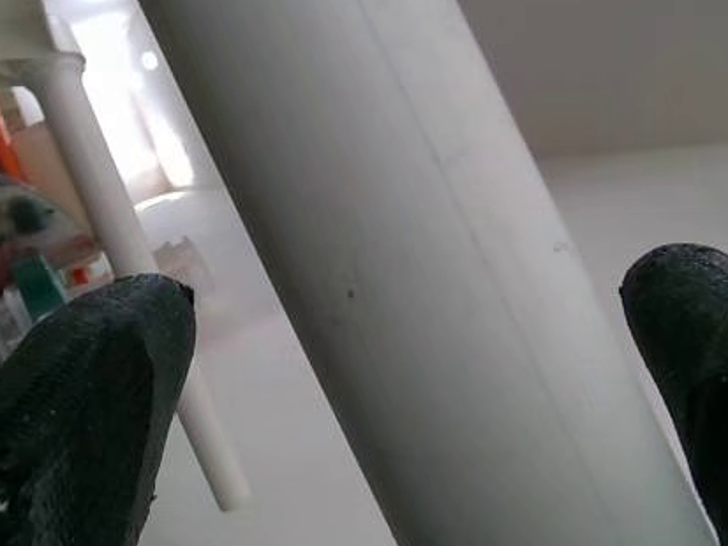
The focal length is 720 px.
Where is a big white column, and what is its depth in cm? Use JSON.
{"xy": [397, 208], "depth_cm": 7.0}
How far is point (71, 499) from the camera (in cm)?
6.6
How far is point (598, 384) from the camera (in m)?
0.075
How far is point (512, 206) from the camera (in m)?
0.075
